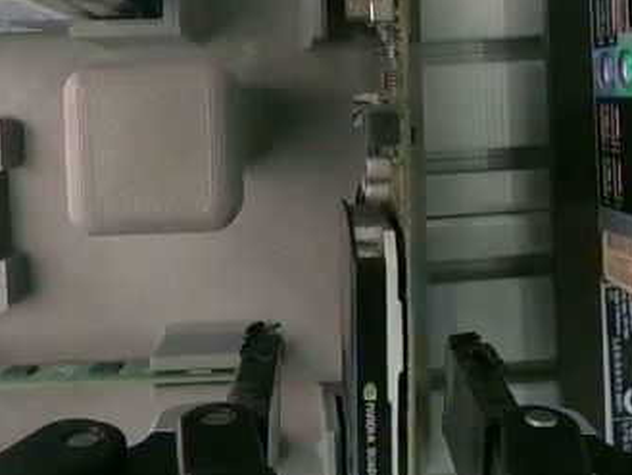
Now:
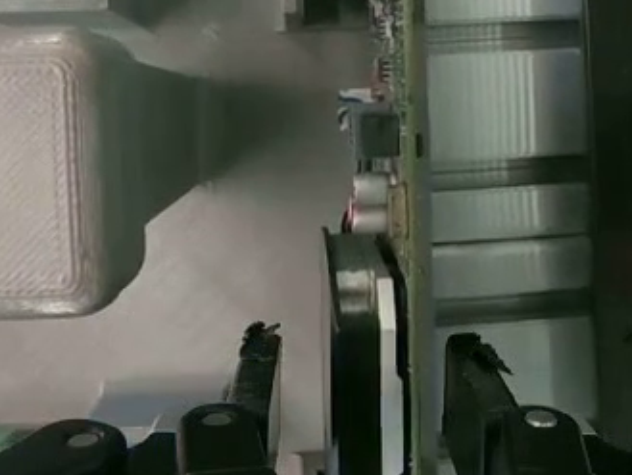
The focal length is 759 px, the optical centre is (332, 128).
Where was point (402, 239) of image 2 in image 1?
[401, 203]
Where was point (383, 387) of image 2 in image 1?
[388, 307]
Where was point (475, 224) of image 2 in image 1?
[460, 200]
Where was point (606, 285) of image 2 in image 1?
[563, 248]
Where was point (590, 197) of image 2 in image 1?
[551, 179]
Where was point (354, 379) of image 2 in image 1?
[367, 303]
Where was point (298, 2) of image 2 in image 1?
[323, 30]
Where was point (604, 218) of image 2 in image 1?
[561, 195]
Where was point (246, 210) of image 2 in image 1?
[278, 189]
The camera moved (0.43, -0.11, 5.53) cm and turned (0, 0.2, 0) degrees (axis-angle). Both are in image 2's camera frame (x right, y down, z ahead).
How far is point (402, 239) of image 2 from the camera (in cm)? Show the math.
In image 1: (401, 203)
Lens distortion: small
With the camera's turn undone = (401, 203) rotated by (0, -0.2, 0) degrees = (398, 203)
Parallax in y = 203 - 239 = -36 px
Pixels from centre = 203 - 128 = 75 px
Depth = (focal length × move down - pixels from centre × move ahead) / parallax = (759 × (-0.11) - 75 × 5.53) / (-36) = (-83.49 - 414.75) / (-36) = -498.24 / (-36) = 13.8 cm
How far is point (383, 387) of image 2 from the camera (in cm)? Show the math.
In image 1: (388, 307)
Lens distortion: small
With the camera's turn undone = (388, 307) rotated by (0, -0.2, 0) degrees = (385, 307)
Parallax in y = 307 - 387 = -80 px
Pixels from centre = 307 - 128 = 179 px
Depth = (focal length × move down - pixels from centre × move ahead) / parallax = (759 × (-0.11) - 179 × 5.53) / (-80) = (-83.49 - 989.87) / (-80) = -1073.36 / (-80) = 13.4 cm
